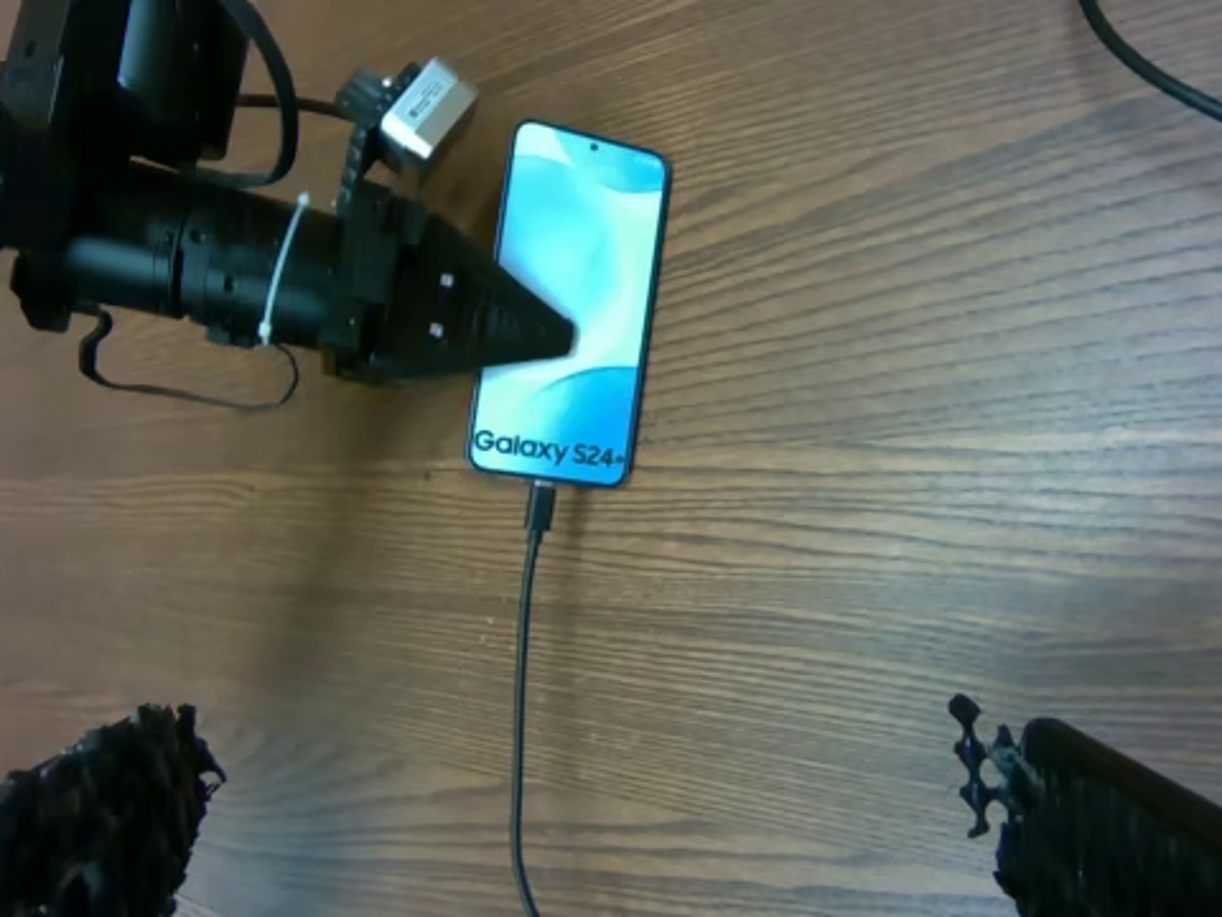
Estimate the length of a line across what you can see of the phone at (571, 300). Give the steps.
True size ≈ 15.8 cm
Edge pixels: (547, 480), (593, 137)
Size in pixels = sqrt((593 - 547)^2 + (480 - 137)^2) = 346 px
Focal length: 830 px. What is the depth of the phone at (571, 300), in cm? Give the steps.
Depth = focal length * true size / size in pixels = 830 * 15.8 / 346 = 37.9 cm
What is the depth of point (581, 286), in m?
0.379
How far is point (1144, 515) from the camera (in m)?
0.284
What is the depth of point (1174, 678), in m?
0.277
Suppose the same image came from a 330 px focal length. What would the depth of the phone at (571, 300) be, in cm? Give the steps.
Depth = focal length * true size / size in pixels = 330 * 15.8 / 346 = 15.1 cm
